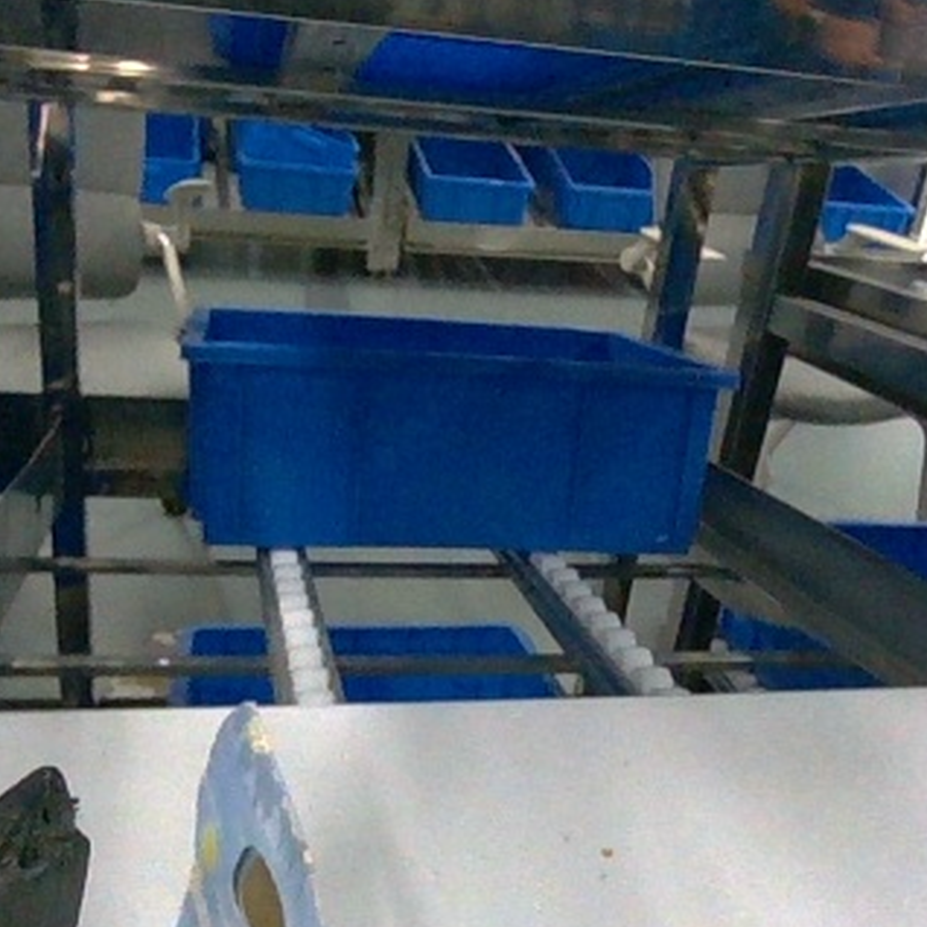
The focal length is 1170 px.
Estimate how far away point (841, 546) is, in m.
0.97
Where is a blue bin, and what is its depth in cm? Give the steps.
Position in the image: (339, 432)
Endpoints: (189, 425), (705, 448)
Apparent size = √((705 − 189)² + (448 − 425)²) = 517 px
True size ≈ 44.7 cm
Depth = focal length × true size / apparent size = 1170 × 44.7 / 517 = 101.2 cm
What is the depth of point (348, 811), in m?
0.52
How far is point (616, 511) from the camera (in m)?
1.05
